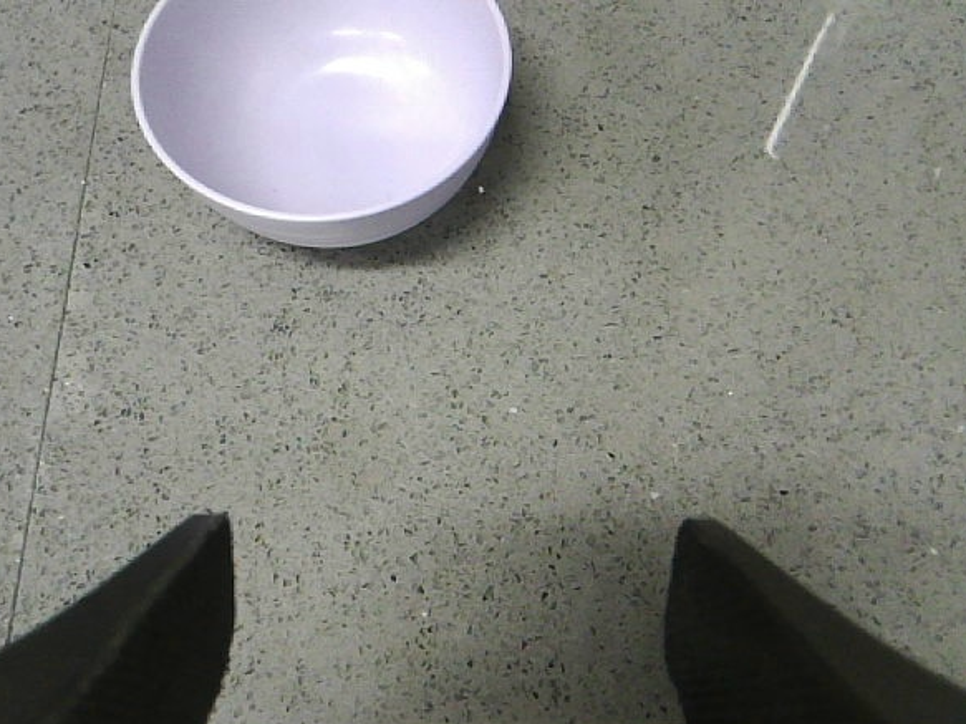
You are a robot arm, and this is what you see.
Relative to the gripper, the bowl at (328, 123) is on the left.
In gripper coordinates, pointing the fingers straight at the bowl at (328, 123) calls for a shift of 5.1 cm left and 4.4 cm up.
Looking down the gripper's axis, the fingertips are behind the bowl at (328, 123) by 25.4 cm.
